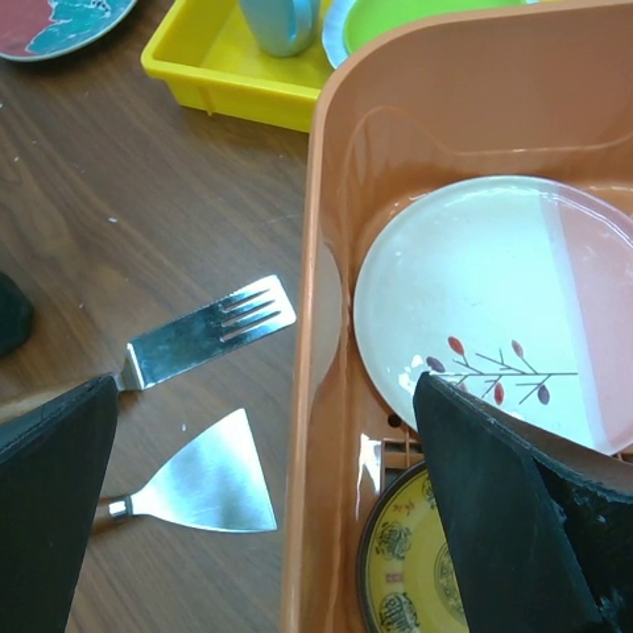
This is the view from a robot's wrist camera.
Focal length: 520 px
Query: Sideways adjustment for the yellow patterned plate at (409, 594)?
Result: 3.3 in to the right
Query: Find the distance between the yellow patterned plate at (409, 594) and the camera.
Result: 11.8 in
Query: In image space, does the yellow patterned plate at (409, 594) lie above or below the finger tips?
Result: below
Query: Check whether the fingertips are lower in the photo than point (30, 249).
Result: yes
